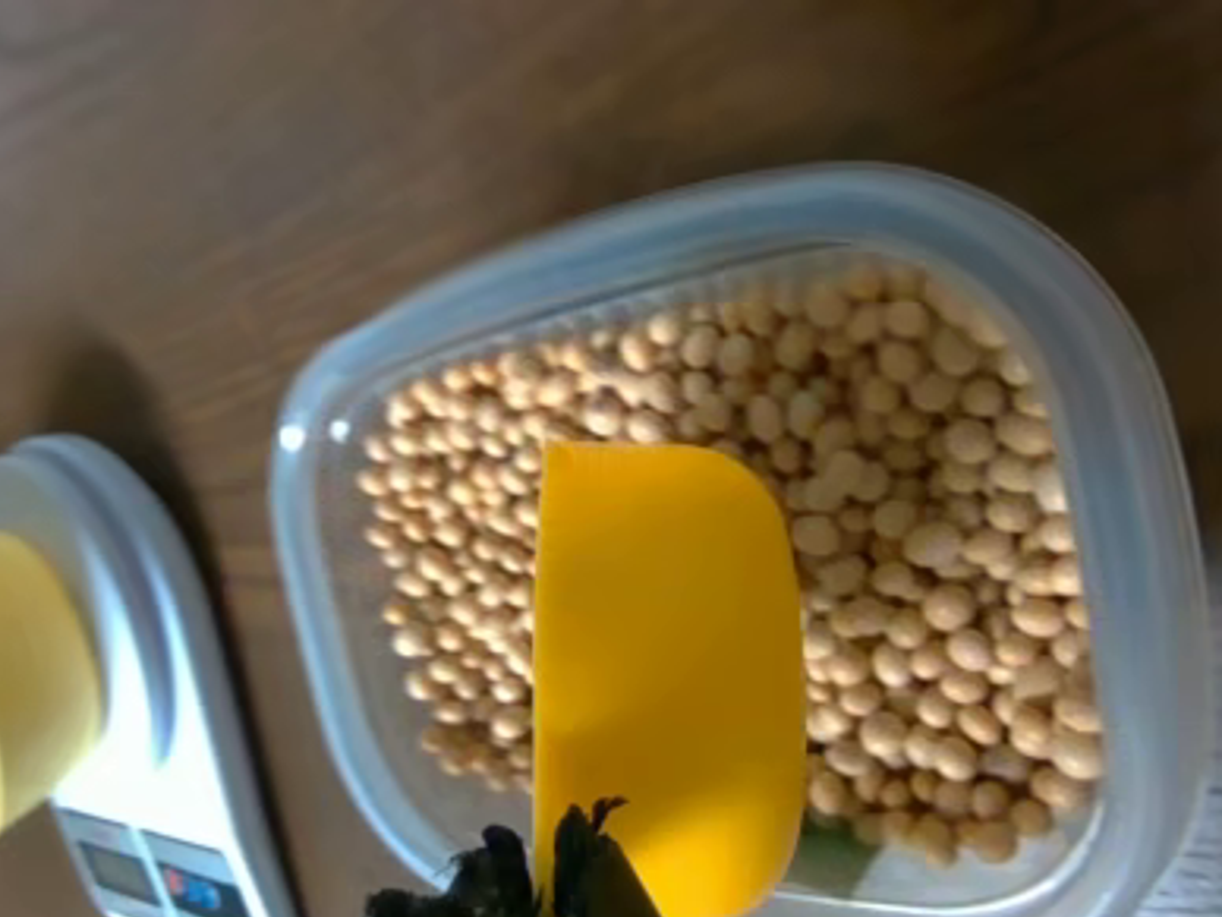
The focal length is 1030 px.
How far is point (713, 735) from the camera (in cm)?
11.8
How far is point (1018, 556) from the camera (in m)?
0.150
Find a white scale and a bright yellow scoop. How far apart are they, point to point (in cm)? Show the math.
White scale: at (155, 801), depth ≈ 39.9 cm
Bright yellow scoop: at (666, 571), depth ≈ 12.2 cm
Gap across the image ≈ 18.3 cm
Depth gap = 39.9 − 12.2 = 27.7 cm
Distance = √(gap across the image² + depth gap²) = √(18.3² + 27.7²) = 33.2 cm
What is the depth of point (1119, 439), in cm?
11.4
